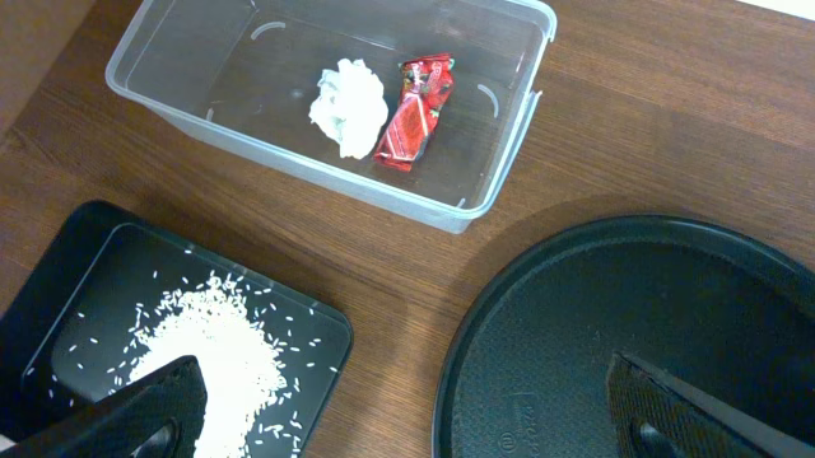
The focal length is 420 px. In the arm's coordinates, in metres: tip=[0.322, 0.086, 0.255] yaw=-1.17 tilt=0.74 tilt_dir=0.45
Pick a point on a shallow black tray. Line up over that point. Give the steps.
Shallow black tray: at (660, 288)
Going straight down, the gripper lands at: (420, 357)
Gap right in the image ≈ 0.206 m
Gap up in the image ≈ 0.057 m
Image right, in the arm's axes = (cos(yaw), sin(yaw)) = (cos(-1.17), sin(-1.17)) = (0.390, -0.921)
Image up, in the arm's axes = (-sin(yaw), cos(yaw)) = (0.921, 0.390)
Move = gap right × image right + gap up × image up = 0.206 × (0.390, -0.921) + 0.057 × (0.921, 0.390) = (0.133, -0.167) m
New position = tip + move = (0.322, 0.086) + (0.133, -0.167) = (0.455, -0.081) m
Distance to move = √(0.133² + (-0.167)²) = 0.213 m
Lined up to begin with (within 0.02 m)? 0.213 ≥ 0.02, so no
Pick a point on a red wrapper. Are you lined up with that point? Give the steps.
Red wrapper: at (428, 84)
Going straight down, the gripper lands at: (420, 357)
Gap right in the image ≈ 0.009 m
Gap up in the image ≈ 0.241 m
Image right, in the arm's axes = (cos(yaw), sin(yaw)) = (cos(-1.17), sin(-1.17)) = (0.390, -0.921)
Image up, in the arm's axes = (-sin(yaw), cos(yaw)) = (0.921, 0.390)
Move = gap right × image right + gap up × image up = 0.009 × (0.390, -0.921) + 0.241 × (0.921, 0.390) = (0.225, 0.086) m
New position = tip + move = (0.322, 0.086) + (0.225, 0.086) = (0.547, 0.172) m
Distance to move = √(0.225² + 0.086²) = 0.241 m
Lined up (within 0.02 m)? 0.241 ≥ 0.02, so no
